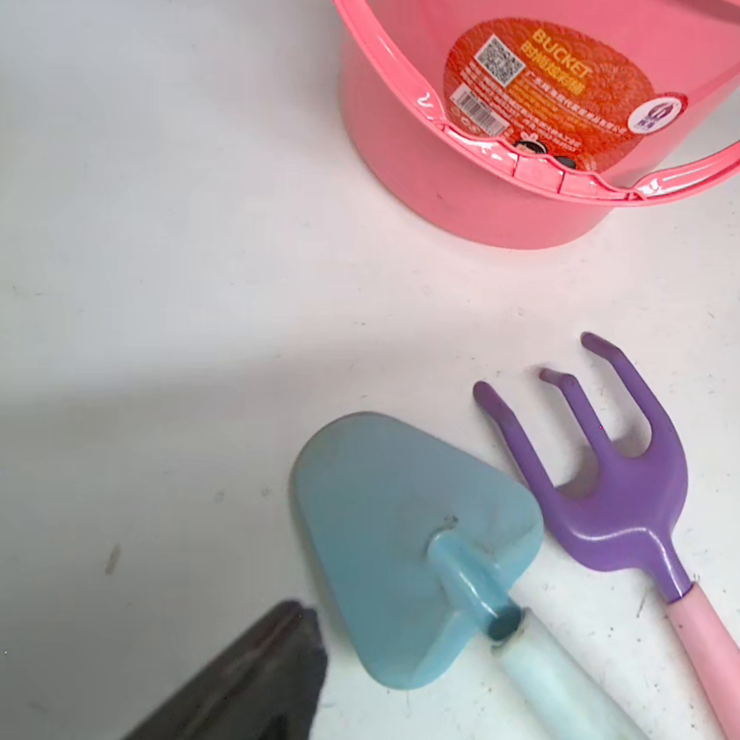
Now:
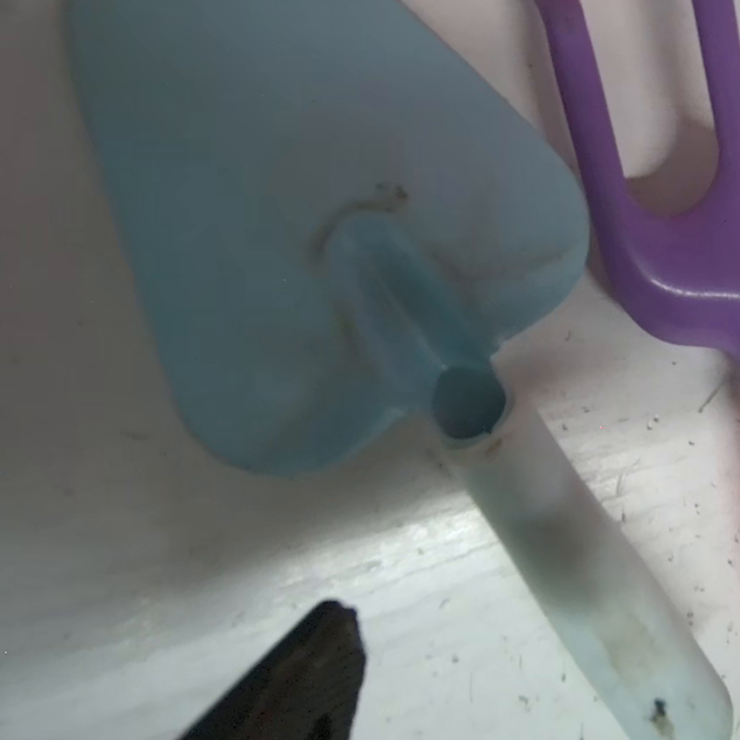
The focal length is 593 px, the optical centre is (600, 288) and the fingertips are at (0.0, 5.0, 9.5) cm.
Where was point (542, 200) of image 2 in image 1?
[517, 505]
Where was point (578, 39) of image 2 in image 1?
[515, 427]
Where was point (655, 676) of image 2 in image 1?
out of view
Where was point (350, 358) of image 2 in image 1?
[445, 606]
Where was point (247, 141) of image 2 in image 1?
[384, 517]
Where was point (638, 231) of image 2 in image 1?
[566, 510]
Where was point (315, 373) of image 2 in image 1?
[430, 619]
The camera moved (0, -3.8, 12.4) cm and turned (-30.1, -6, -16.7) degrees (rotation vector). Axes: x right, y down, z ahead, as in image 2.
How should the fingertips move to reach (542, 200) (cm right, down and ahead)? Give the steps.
Same point in image 1: (517, 505)
Lens distortion: small, but non-square pixels can throw off triangulation
Depth ~ 10.6 cm
Right of the camera = (x - centre x) * depth / focal length = (542 - 600) * 10.6 / 593 = -1.0 cm
Down from the camera = (y - centre y) * depth / focal length = (200 - 288) * 10.6 / 593 = -1.6 cm
Offset = (right, down, depth) - fingertips = (-1.0, -1.6, 10.6) - (0.0, 5.0, 9.5) = (-1.0, -6.6, 1.1) cm
Between the fingers? no
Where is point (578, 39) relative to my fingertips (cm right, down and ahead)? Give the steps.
Same point in image 1: (515, 427)
Lens distortion: small, but non-square pixels can throw off triangulation
Depth ~ 11.9 cm
Right of the camera ~ -0.4 cm
Down from the camera ~ -4.7 cm
Offset = (right, down, depth) - fingertips = (-0.4, -4.7, 11.9) - (0.0, 5.0, 9.5) = (-0.4, -9.7, 2.4) cm
Between the fingers? no
